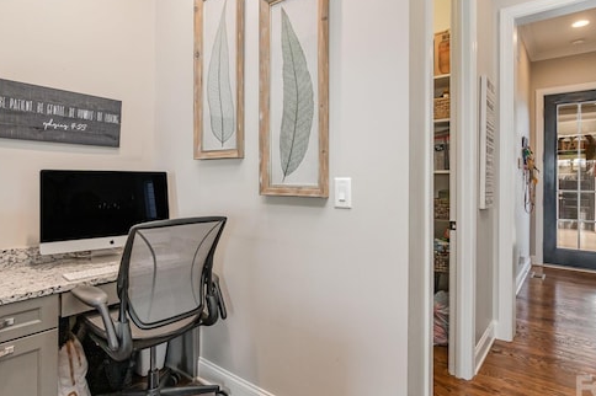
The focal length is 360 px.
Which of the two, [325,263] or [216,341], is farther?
[216,341]

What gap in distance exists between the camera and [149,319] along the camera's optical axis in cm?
165

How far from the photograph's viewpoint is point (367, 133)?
1.46m

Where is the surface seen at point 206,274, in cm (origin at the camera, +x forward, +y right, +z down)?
(183, -45, 38)

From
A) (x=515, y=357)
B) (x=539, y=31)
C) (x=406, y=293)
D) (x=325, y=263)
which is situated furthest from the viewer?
(x=539, y=31)

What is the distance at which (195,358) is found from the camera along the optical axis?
226cm

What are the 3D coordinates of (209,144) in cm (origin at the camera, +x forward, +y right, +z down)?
(211, -50, -31)

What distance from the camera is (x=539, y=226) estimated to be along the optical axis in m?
5.02

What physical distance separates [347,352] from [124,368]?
4.54 ft

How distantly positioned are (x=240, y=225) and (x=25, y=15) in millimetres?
1650

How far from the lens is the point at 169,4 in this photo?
7.97ft

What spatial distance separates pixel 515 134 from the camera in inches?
112

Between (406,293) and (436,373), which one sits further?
(436,373)

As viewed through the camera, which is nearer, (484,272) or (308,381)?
(308,381)

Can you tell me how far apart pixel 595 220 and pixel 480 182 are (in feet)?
11.9

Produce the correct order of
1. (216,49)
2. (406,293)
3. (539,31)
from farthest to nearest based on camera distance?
(539,31) > (216,49) > (406,293)

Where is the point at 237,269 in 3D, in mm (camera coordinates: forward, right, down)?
(2026, -331, 392)

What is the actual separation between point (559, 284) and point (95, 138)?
16.0 feet

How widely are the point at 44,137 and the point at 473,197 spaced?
250 cm

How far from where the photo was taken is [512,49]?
8.67ft

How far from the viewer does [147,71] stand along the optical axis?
253 centimetres

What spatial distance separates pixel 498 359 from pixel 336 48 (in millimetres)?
2250
